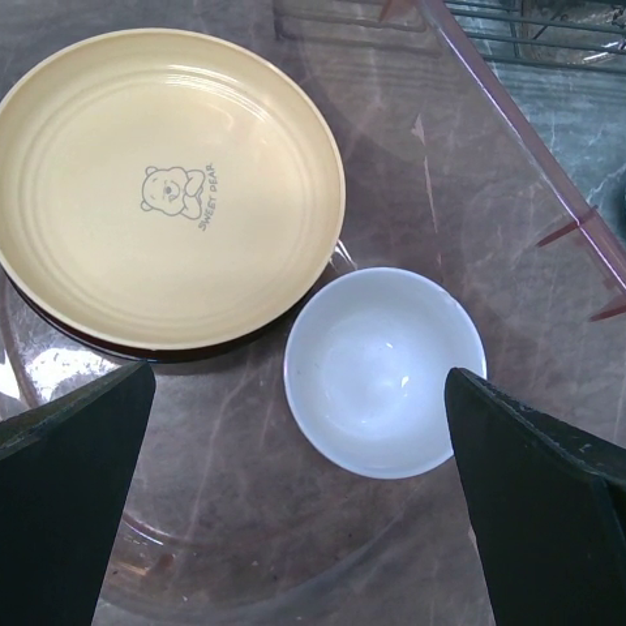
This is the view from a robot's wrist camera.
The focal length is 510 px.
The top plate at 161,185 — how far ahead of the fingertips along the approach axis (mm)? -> 174 millimetres
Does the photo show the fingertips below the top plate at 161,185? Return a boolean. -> true
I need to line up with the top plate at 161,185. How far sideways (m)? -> left 0.091 metres
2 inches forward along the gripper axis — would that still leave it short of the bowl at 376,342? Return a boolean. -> true
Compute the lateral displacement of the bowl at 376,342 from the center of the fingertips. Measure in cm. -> right 4.1 centimetres
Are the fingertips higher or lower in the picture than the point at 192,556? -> higher
